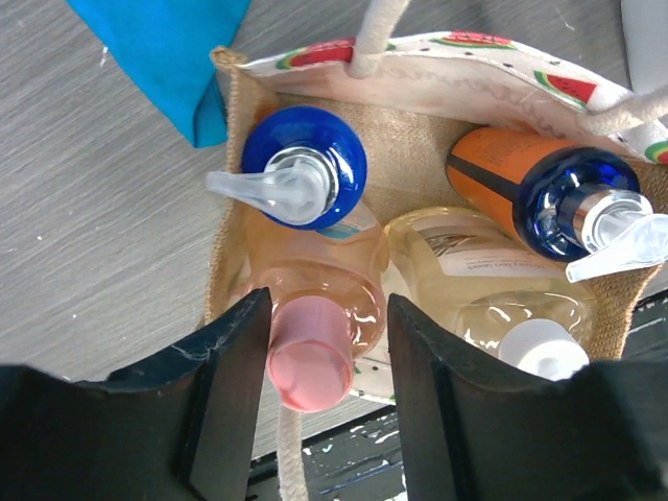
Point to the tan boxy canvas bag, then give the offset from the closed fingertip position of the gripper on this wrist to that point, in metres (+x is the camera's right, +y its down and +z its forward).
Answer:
[222,261], offset (-0.047, -0.013, 0.031)

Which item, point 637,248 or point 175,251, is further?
point 175,251

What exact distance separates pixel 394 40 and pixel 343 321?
11.1cm

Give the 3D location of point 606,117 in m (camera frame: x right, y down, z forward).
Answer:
(0.114, -0.056, 0.168)

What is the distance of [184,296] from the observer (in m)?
0.350

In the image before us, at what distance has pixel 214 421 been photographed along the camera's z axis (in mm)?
79

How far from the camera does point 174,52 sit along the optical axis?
275 mm

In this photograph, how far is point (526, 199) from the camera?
0.622 feet

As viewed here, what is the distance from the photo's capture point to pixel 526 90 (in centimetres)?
19.2

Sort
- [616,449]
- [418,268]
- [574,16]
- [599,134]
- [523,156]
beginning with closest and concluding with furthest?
[616,449], [599,134], [523,156], [418,268], [574,16]

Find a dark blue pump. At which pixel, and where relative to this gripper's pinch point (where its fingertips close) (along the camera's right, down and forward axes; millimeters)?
(511,177), offset (91, -54, 53)

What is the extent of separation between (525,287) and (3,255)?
15.38 inches

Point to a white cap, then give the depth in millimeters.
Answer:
(544,351), 161 millimeters

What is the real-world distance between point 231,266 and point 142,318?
0.216 meters

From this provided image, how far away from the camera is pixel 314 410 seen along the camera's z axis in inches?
5.43

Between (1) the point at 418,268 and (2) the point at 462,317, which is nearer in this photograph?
(2) the point at 462,317

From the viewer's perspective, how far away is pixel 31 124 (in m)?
0.298

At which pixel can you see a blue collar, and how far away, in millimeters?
[280, 129], 171 millimeters

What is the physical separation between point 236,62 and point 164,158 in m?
0.184

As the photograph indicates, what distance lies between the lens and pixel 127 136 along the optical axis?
30.2 cm

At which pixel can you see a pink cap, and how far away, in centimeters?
(310, 367), 13.4 centimeters

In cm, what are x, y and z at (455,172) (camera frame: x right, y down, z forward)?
(8.5, -5.6, 28.7)
